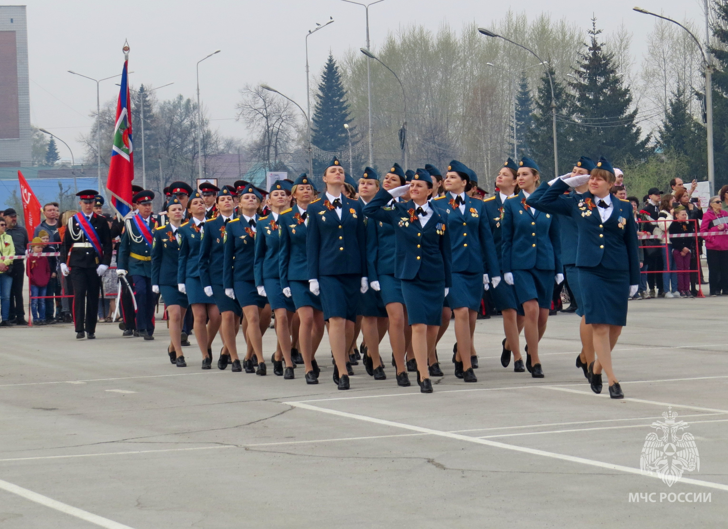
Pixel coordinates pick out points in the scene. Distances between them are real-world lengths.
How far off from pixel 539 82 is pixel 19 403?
68.7 meters

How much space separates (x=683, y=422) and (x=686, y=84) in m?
60.0

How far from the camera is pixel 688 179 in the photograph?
54625mm

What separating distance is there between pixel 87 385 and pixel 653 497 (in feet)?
21.9

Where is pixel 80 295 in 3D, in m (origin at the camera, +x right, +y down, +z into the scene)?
(-4.21, 0.46, 15.62)

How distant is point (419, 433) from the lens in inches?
282

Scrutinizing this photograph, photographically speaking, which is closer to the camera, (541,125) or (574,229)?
(574,229)

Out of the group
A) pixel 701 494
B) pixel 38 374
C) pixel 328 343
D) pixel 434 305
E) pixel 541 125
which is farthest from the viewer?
pixel 541 125

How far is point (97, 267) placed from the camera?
15.6 meters

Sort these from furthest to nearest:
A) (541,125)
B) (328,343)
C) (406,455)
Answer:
(541,125) > (328,343) > (406,455)

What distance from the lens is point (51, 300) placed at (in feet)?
62.3

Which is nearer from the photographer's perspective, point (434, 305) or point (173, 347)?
point (434, 305)

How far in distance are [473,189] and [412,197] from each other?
183cm

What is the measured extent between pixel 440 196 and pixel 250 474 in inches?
189

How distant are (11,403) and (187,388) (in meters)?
1.60

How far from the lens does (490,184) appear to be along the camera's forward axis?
259 ft

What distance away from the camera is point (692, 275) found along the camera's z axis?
781 inches

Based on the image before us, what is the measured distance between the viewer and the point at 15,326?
18.4 metres

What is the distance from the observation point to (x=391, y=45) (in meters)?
73.9

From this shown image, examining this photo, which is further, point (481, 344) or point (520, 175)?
point (481, 344)

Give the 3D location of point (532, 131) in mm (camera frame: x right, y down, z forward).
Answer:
(10156, -8004, 63375)

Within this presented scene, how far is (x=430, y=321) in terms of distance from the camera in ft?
30.2

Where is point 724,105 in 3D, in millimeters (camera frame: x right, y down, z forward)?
(17614, -7770, 51375)
